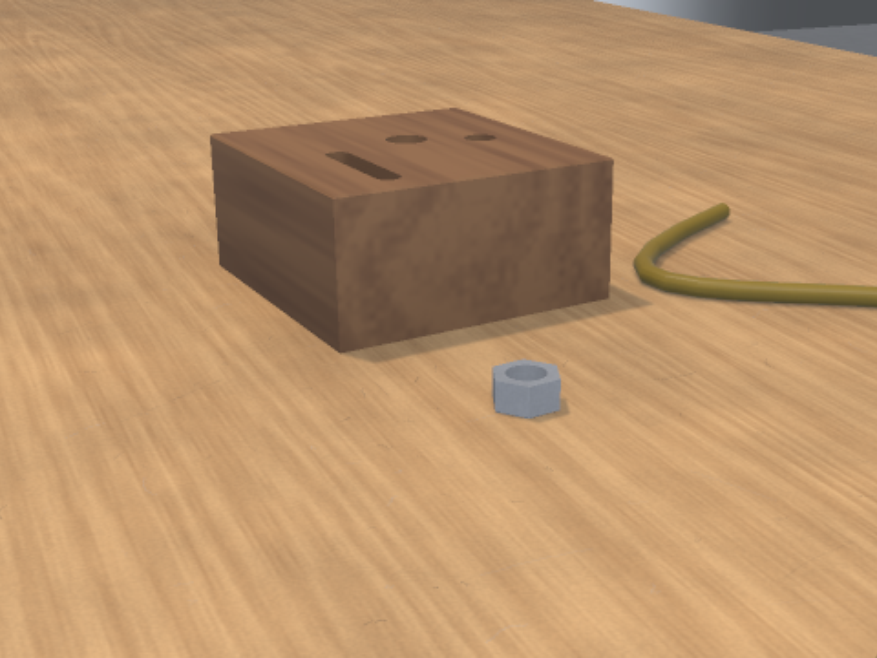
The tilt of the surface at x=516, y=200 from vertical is 0°.
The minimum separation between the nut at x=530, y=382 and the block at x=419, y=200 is 0.038 m.
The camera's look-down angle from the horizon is 20°.
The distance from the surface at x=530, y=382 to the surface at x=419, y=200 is 0.056 m.
